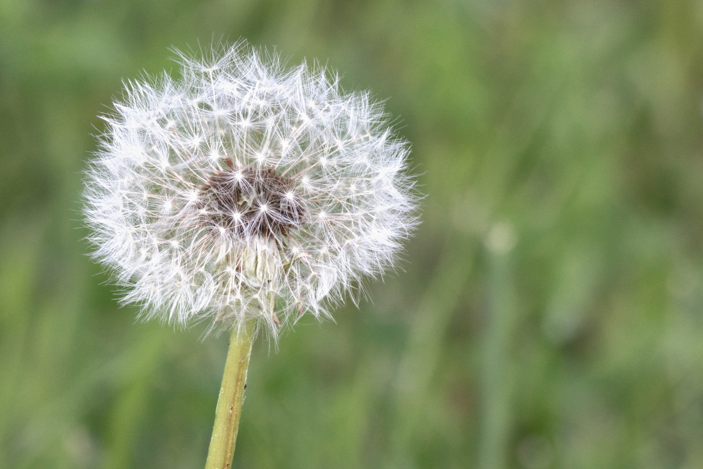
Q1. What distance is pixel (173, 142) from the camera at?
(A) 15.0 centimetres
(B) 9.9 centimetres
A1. A

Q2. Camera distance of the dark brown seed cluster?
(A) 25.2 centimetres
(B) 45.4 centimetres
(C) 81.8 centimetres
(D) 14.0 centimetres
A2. D

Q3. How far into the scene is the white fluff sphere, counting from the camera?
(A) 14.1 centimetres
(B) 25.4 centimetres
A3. A

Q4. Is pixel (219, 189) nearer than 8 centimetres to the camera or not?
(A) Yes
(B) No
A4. B

